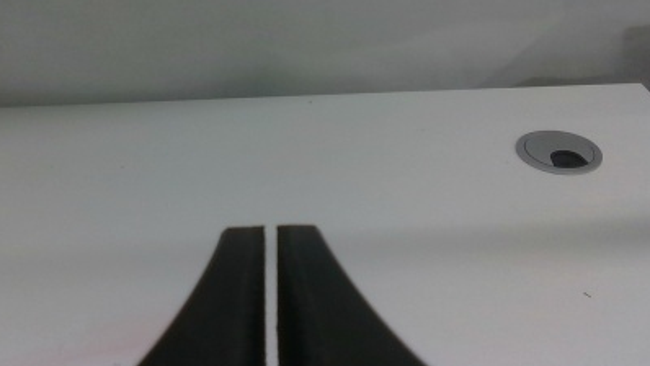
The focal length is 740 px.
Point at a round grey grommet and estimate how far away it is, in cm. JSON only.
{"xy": [557, 151], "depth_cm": 50.7}
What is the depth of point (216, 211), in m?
0.470
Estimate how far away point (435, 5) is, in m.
0.595
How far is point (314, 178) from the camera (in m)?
0.496
